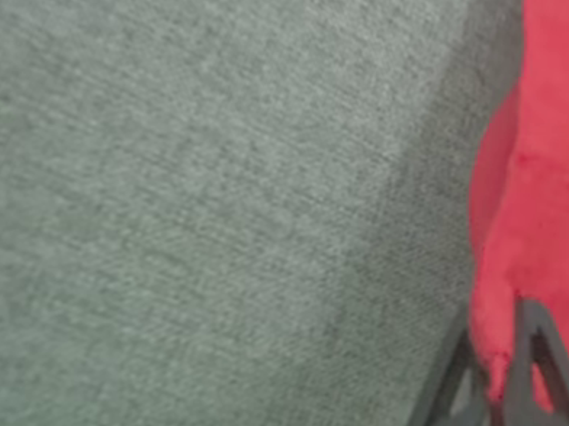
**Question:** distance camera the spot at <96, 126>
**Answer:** 4.5 inches

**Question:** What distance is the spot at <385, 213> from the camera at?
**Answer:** 4.9 inches

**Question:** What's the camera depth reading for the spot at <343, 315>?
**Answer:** 4.7 inches

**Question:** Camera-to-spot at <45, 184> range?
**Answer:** 4.4 inches

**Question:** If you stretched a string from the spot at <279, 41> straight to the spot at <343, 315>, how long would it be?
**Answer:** 1.8 inches

